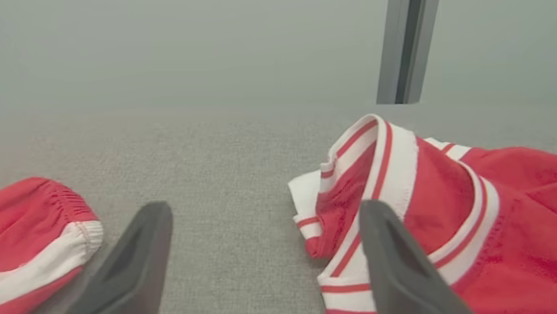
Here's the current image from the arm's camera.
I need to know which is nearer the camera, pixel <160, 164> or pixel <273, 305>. Pixel <273, 305> is nearer the lens.
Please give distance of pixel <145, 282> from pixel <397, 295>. Straight line: 4.3 centimeters.
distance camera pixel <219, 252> Maybe 26.4 centimeters.
